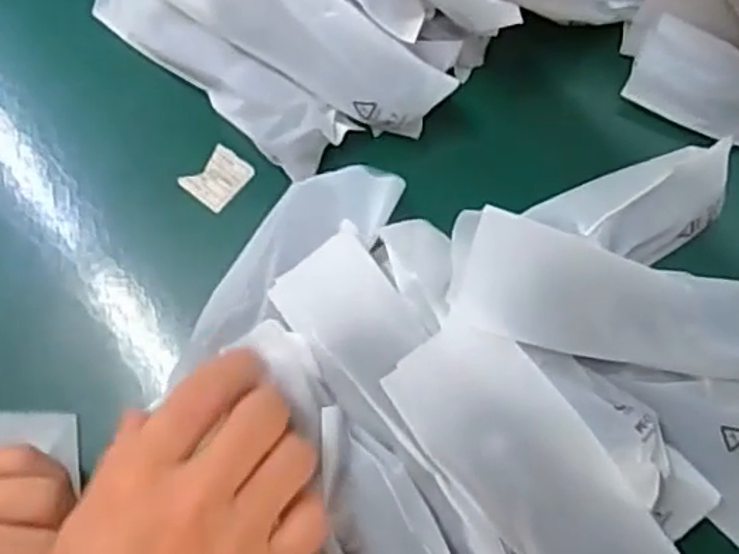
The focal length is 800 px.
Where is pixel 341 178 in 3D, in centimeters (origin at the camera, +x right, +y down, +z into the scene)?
(-1.3, -4.6, 37.8)

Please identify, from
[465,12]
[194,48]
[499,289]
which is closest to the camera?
[499,289]

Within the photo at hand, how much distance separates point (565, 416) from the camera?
30.5 centimetres

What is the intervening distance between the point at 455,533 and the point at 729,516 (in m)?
0.116

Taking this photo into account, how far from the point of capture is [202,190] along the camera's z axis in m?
0.406

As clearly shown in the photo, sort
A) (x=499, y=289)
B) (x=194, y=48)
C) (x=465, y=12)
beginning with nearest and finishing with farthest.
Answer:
(x=499, y=289) < (x=465, y=12) < (x=194, y=48)

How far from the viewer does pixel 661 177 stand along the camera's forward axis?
1.172ft

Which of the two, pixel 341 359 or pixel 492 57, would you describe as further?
pixel 492 57

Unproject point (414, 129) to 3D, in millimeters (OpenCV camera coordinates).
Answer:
(23, -74, 401)

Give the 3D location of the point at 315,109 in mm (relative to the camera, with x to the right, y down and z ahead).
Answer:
(-26, -80, 385)

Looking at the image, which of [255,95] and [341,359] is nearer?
[341,359]

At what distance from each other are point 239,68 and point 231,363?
0.509ft

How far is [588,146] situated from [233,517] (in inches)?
10.04

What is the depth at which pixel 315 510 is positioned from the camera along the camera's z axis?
294mm

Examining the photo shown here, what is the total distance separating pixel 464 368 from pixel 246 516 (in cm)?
10.1

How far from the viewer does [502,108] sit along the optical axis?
419 mm

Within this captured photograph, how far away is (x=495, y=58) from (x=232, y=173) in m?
0.148

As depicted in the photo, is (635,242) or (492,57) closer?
(635,242)

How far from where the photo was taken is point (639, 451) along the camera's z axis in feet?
1.005

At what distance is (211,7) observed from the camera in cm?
38.3

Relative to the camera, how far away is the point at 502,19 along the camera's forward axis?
354 mm

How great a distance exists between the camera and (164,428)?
289 mm

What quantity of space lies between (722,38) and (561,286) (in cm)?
15.5
